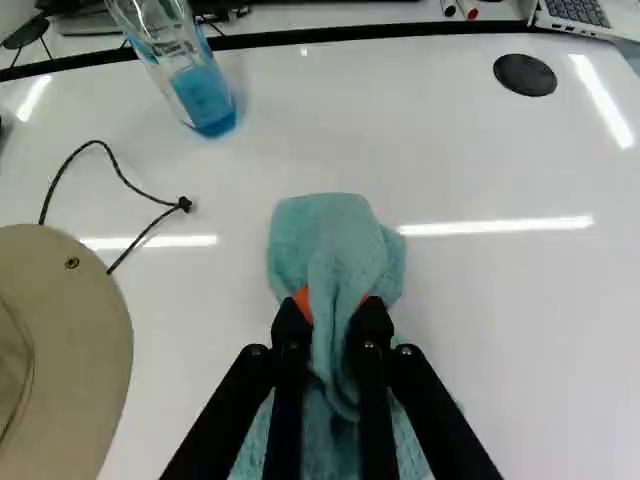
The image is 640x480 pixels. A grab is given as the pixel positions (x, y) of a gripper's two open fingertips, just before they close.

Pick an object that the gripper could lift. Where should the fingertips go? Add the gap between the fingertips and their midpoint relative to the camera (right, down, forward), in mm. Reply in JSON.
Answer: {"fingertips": [[118, 184], [138, 165]], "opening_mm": 31, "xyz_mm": [-238, -88, 281]}

